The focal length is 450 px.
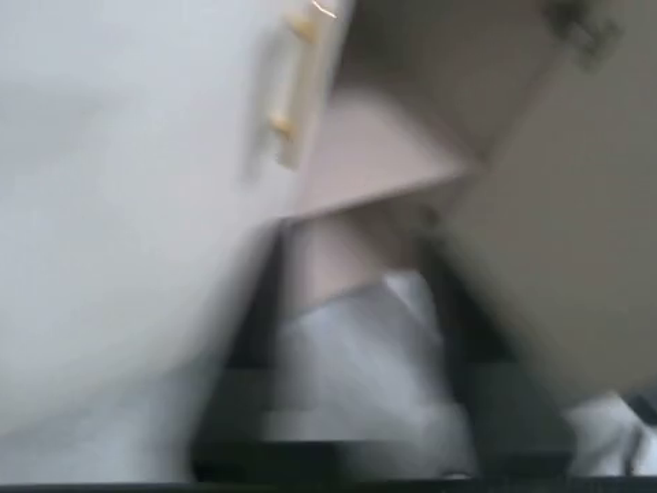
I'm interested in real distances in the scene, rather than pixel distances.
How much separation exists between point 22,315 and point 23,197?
0.539 ft

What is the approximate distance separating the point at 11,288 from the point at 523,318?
28.67 inches

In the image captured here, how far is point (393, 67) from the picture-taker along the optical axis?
0.757m

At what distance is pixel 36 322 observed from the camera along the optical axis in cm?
43.9

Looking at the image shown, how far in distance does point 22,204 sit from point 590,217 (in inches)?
26.35

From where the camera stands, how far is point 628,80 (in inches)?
20.41

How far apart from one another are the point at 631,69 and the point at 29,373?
0.782 meters

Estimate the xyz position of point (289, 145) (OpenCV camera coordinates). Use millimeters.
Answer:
(-34, -87, 387)

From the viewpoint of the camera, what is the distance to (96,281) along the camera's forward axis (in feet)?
1.431

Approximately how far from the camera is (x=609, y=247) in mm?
628

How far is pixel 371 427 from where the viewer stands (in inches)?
33.89

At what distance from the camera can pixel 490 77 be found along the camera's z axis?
65.9cm

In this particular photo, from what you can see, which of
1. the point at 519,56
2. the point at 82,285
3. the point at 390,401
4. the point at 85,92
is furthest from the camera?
the point at 390,401

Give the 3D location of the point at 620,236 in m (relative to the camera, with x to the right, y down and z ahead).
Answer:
(0.397, -0.014, 0.611)

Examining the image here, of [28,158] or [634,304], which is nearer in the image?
[28,158]

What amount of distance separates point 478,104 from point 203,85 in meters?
0.496

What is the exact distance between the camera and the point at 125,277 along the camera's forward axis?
0.458m

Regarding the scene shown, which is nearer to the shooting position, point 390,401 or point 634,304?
point 634,304

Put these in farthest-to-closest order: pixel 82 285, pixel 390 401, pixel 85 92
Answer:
pixel 390 401 → pixel 82 285 → pixel 85 92

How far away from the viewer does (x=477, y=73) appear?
2.223ft

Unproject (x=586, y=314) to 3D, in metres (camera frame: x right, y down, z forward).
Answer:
(0.398, 0.105, 0.691)

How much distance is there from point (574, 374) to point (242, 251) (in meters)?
0.595

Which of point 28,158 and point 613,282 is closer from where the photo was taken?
point 28,158
